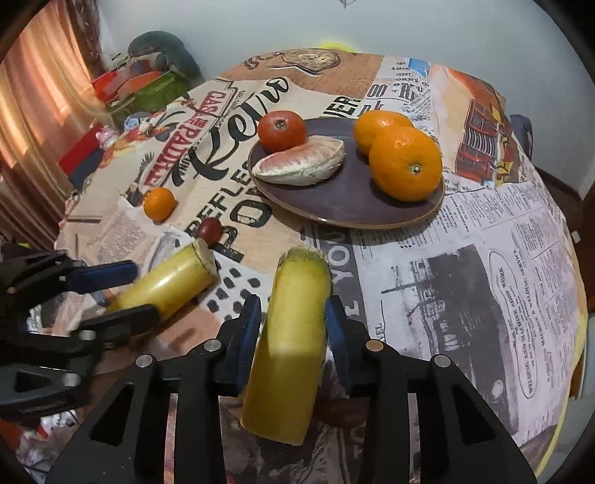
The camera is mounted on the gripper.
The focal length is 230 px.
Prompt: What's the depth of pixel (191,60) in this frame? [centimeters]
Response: That's 99.7 cm.

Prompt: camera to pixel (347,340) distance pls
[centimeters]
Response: Looks like 8.2 cm.

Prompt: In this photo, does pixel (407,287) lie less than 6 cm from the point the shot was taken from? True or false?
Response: false

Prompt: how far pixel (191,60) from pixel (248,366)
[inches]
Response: Best guess: 64.8 in.

